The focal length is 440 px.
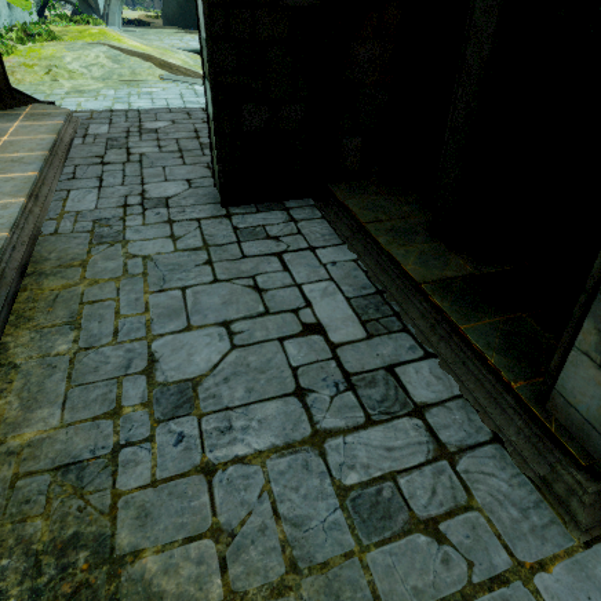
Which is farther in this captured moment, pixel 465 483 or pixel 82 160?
pixel 82 160

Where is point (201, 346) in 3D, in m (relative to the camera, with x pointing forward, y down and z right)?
(4.64, 0.45, -1.00)

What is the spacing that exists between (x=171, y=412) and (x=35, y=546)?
124 cm

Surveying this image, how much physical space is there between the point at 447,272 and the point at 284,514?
3280mm

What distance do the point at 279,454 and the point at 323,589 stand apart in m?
1.00

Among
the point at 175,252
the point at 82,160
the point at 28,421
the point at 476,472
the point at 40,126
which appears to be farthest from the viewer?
the point at 40,126

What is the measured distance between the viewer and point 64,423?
3.90m

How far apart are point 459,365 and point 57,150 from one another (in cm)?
878

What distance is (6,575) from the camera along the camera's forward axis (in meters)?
3.00

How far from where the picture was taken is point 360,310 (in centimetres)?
512

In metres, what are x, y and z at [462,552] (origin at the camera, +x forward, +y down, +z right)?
(3.05, 1.68, 1.10)

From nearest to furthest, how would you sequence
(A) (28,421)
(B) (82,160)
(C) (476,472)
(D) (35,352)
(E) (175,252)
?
(C) (476,472), (A) (28,421), (D) (35,352), (E) (175,252), (B) (82,160)

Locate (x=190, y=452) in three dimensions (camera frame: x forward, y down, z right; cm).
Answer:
(367, 119, -86)

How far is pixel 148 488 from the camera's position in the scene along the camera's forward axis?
135 inches

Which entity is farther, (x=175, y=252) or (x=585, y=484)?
(x=175, y=252)

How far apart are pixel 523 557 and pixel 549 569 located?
0.16 metres

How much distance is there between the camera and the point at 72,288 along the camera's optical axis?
5.44 meters

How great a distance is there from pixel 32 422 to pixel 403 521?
310 cm

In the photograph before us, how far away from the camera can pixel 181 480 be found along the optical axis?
3.48 meters

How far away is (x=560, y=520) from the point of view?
320 centimetres

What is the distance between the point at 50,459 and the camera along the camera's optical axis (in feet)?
11.9

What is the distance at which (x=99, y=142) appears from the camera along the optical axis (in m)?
9.88
